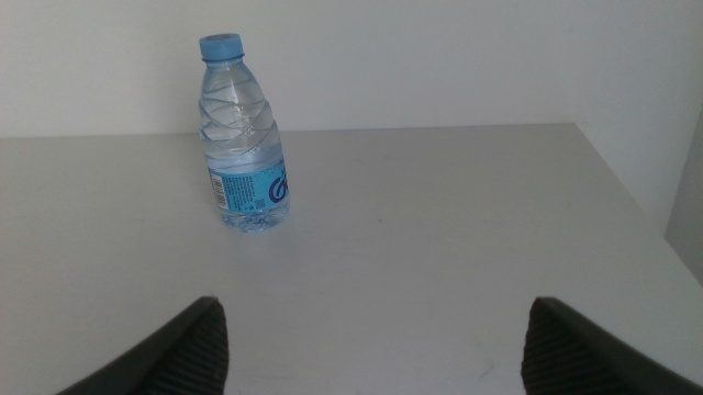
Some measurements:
Would a person facing the camera need to reach to their right to get the bottle at (240, 137)?
yes
Which way should the blue cap at (221, 45) slide to get closer to the centre of the photo, left or right?
right
If y coordinates were measured upward from the bottom edge of the photo, which of the blue cap at (221, 45) or the bottle at (240, 137) would have the smaller y?
the bottle
